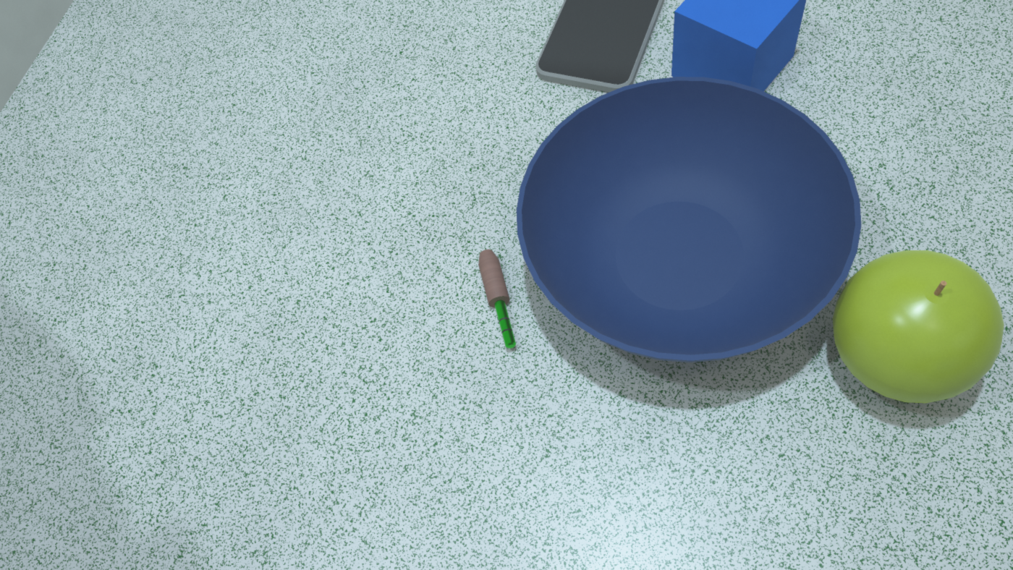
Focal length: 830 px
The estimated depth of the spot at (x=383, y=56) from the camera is sixty centimetres.
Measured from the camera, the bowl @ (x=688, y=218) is fifty centimetres away.
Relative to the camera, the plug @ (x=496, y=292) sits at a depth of forty-eight centimetres.
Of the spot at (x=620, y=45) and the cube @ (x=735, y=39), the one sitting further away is the spot at (x=620, y=45).
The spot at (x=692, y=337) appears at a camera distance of forty-five centimetres.
